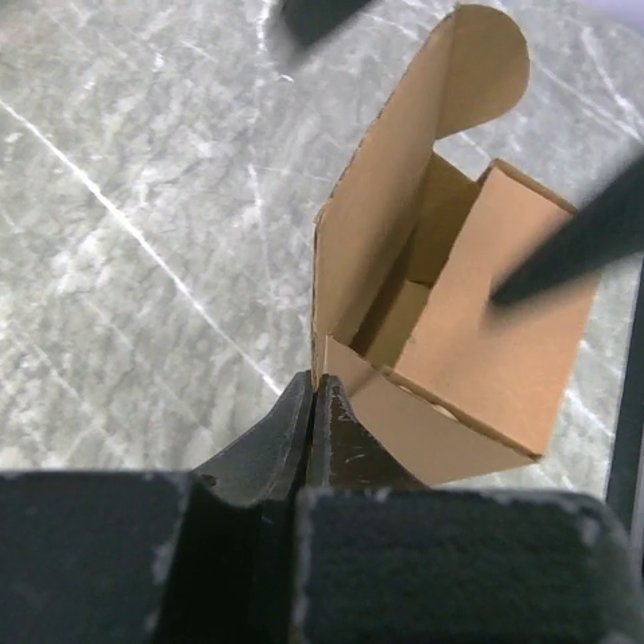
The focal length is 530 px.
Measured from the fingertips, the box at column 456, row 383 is 5 centimeters away.
